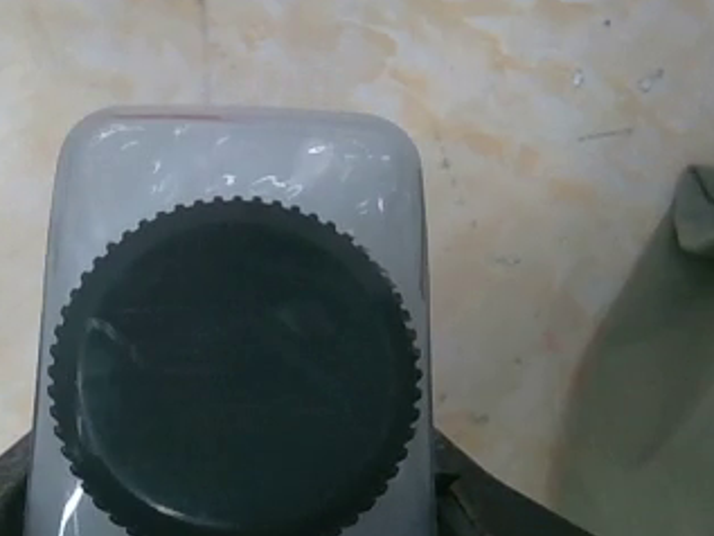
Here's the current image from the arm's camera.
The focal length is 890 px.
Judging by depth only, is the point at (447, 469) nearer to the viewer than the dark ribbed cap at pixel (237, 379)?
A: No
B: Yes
A
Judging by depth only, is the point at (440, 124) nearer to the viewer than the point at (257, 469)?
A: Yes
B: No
B
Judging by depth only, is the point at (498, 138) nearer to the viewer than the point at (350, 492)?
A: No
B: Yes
A
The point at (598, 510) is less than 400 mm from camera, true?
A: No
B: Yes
B
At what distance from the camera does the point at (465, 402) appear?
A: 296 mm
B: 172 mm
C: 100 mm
A
